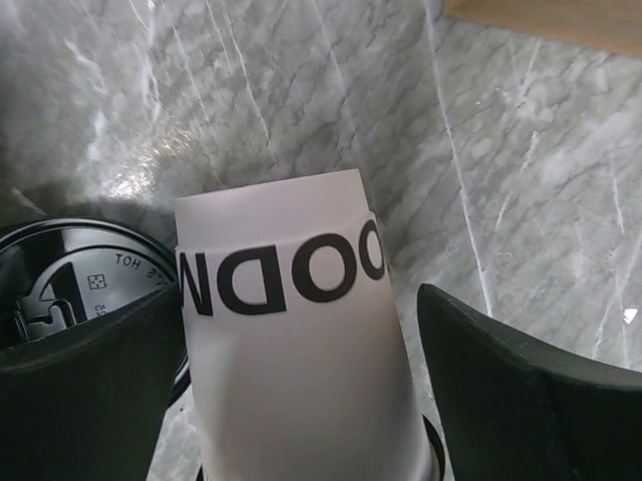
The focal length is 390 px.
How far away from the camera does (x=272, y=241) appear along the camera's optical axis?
0.101 m

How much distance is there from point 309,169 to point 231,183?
1.27 inches

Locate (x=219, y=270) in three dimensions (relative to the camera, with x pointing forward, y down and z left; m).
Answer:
(0.104, 0.007, 0.027)

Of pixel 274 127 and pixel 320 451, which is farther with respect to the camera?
pixel 274 127

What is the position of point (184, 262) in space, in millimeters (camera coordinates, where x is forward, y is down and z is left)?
(113, 5, 39)

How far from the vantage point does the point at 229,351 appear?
4.16 inches

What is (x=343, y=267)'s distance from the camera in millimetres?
106

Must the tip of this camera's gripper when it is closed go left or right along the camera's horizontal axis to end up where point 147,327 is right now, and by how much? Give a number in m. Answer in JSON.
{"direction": "left", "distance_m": 0.042}

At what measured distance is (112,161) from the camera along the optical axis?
148 millimetres

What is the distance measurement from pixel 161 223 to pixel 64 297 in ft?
0.149

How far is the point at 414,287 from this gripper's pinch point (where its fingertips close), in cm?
6.2

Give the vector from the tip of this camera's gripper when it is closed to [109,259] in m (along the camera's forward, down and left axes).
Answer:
(0.002, -0.011, 0.075)

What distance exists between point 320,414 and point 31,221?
121 millimetres

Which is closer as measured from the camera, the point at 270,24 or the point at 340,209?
the point at 340,209

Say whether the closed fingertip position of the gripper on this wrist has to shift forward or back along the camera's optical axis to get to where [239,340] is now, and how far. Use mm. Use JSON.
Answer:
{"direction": "back", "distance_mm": 45}

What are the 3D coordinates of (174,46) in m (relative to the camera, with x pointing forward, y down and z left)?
(0.141, -0.071, 0.053)

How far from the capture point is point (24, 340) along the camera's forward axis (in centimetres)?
15.1

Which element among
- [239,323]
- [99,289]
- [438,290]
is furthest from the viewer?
[99,289]

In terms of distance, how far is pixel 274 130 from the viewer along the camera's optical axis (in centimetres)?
15.5

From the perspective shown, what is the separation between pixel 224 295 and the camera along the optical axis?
0.104 meters

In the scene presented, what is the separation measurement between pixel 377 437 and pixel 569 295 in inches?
5.83

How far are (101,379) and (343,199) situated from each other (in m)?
0.073

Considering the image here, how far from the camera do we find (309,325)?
103 mm

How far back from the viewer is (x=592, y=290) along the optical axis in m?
0.203

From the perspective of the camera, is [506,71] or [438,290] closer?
[438,290]

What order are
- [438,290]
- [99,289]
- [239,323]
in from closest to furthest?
[239,323] < [438,290] < [99,289]
